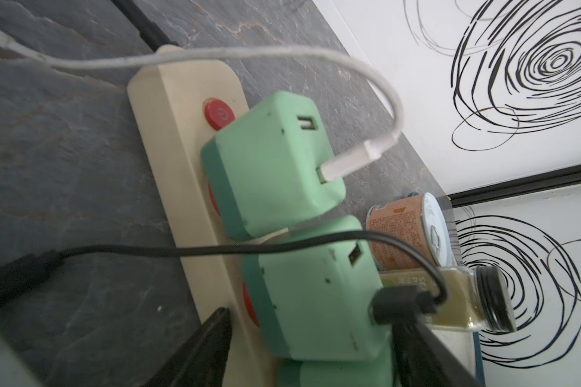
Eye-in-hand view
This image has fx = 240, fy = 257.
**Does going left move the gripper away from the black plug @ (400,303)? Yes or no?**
yes

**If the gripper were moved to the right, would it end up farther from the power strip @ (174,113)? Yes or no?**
yes

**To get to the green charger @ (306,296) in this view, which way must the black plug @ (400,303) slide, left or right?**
left

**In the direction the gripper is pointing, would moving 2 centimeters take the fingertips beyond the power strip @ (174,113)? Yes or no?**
no

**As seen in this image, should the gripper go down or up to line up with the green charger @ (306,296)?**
up

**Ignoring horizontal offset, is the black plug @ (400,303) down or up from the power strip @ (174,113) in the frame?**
down

